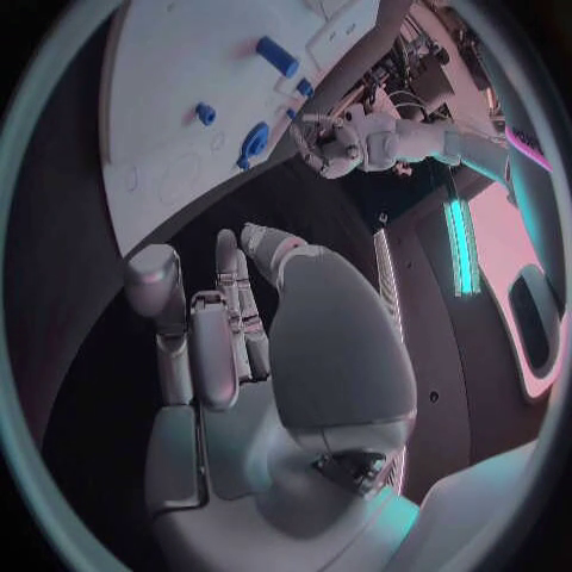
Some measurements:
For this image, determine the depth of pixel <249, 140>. 23 centimetres
